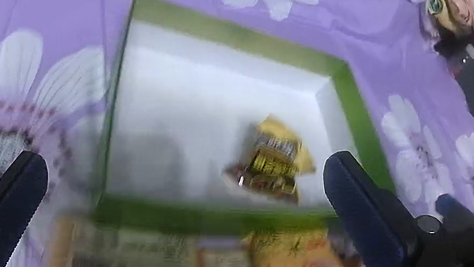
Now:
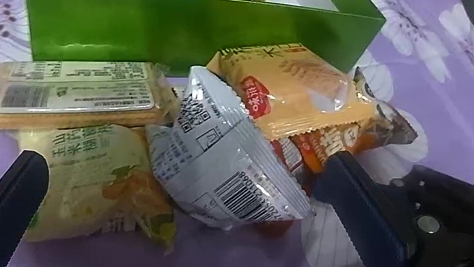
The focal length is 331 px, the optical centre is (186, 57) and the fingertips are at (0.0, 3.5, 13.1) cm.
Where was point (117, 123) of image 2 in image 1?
out of view
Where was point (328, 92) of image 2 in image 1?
out of view
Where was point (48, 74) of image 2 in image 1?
[107, 245]
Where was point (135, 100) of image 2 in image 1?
out of view
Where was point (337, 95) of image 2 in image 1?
out of view
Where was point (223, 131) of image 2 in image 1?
out of view
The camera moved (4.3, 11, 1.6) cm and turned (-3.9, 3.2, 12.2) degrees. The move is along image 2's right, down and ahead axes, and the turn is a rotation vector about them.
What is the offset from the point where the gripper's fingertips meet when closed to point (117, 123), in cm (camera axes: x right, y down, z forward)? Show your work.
Match in image 1: out of view, so can't triangulate
Estimated depth ≈ 16.6 cm
Right of the camera = (x − centre x) × depth / focal length = (117 − 186) × 16.6 / 331 = -3.5 cm
Down from the camera = (y − centre y) × depth / focal length = (123 − 57) × 16.6 / 331 = 3.3 cm
From the fingertips = (right, down, depth) − fingertips = (-3.5, 3.3, 16.6) − (0.0, 3.5, 13.1) = (-3.5, -0.2, 3.5) cm
Between the fingers? no
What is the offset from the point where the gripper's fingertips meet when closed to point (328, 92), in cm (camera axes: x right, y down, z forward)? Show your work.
Match in image 1: out of view, so can't triangulate
Estimated depth ≈ 16.8 cm
Right of the camera ≈ 7.8 cm
Down from the camera ≈ 1.9 cm
From the fingertips = (right, down, depth) − fingertips = (7.8, 1.9, 16.8) − (0.0, 3.5, 13.1) = (7.8, -1.6, 3.7) cm
Between the fingers? no
